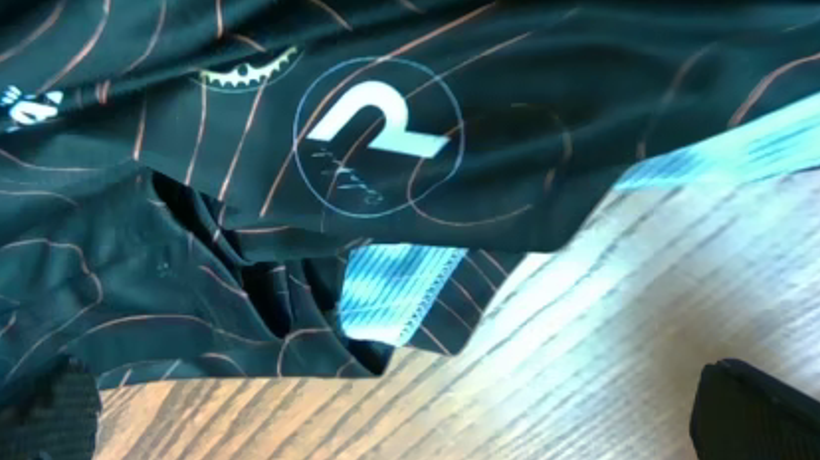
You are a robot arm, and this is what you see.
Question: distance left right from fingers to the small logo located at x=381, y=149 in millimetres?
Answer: Left: 4 mm

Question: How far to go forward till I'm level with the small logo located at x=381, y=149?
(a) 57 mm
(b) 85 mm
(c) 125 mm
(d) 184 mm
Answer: b

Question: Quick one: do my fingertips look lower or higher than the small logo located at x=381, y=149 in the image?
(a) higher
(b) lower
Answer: b

